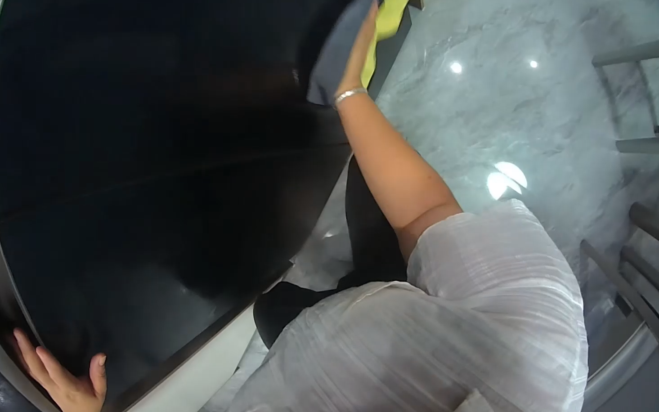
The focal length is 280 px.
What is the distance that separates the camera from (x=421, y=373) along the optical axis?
0.162 m

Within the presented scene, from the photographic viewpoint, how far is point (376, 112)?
370 millimetres

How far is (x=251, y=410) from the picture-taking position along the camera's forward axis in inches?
7.97

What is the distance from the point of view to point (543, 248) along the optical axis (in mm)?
193

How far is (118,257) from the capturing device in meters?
1.067

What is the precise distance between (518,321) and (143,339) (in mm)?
1799

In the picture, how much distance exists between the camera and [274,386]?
0.220 m

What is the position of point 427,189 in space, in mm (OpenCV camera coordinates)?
(130, -22, 349)

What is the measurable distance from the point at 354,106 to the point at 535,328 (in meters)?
0.343

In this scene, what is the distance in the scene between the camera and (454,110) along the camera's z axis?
2.315 ft

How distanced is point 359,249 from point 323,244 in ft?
1.335

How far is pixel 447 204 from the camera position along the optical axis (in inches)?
13.54

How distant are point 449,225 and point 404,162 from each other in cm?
10.6

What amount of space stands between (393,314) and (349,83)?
0.305 metres

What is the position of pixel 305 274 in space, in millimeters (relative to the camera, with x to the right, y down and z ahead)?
(-87, 254, 1001)

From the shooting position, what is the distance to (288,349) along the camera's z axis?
0.260m

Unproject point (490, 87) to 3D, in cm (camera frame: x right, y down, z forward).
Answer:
(46.9, -33.8, 64.6)
